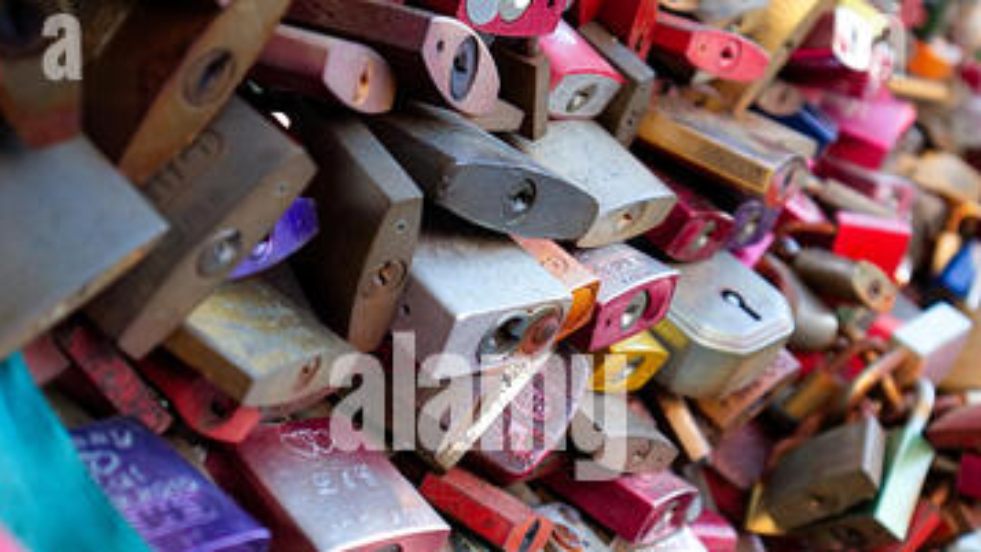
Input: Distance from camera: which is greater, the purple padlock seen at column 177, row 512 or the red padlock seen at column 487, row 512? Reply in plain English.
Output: The more distant is the red padlock.
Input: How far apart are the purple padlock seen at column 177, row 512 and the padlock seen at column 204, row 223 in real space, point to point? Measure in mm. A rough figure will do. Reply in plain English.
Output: Roughly 53 mm.
